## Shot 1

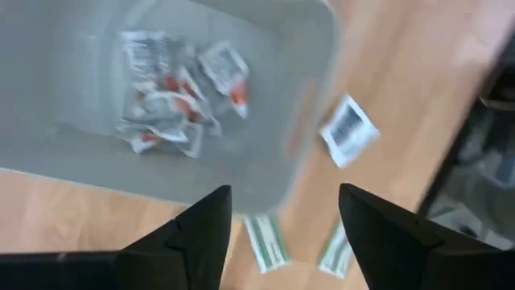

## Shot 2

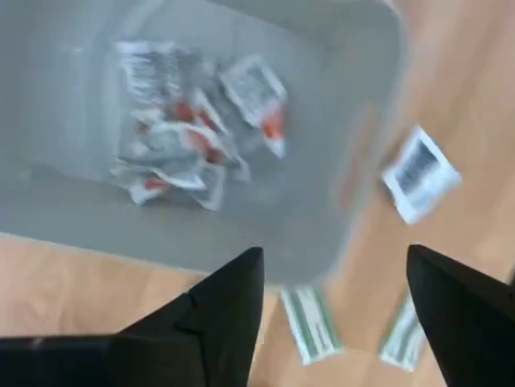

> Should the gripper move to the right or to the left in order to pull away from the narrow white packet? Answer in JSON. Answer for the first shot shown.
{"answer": "left"}
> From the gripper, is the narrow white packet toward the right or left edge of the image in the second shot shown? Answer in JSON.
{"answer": "right"}
